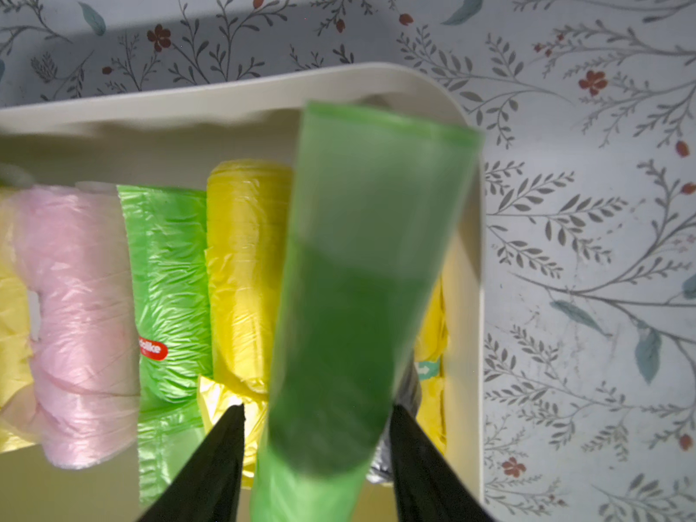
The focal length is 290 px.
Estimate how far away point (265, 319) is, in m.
0.129
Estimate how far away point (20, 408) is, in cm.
14.5
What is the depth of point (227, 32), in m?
0.212
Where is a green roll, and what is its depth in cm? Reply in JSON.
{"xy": [163, 212], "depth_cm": 13.4}
